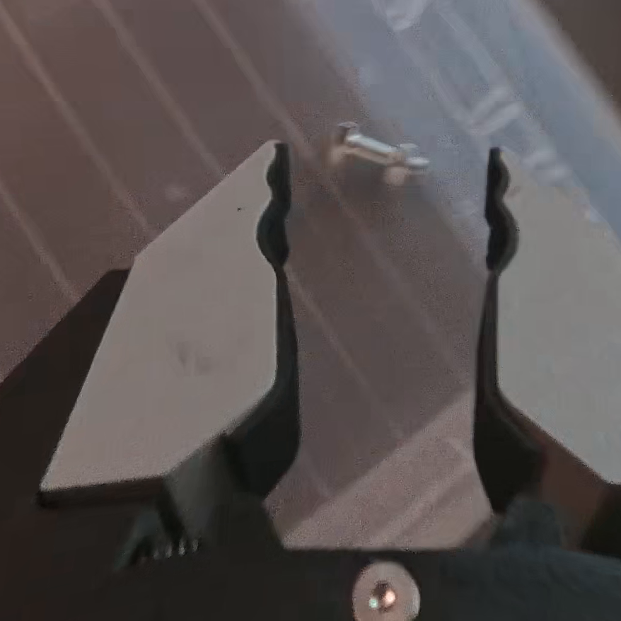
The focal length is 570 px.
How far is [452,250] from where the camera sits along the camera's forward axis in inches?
9.26

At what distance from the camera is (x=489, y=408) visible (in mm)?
73

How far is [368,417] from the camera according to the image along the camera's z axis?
0.771 ft

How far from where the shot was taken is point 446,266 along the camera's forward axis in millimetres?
235

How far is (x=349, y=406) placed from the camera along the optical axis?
235mm

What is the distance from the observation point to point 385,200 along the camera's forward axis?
9.22 inches

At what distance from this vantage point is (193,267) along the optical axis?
0.318 ft

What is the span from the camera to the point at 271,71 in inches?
9.09

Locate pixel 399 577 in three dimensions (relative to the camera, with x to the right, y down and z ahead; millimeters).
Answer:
(9, 23, 57)

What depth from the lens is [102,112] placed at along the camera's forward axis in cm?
22.8
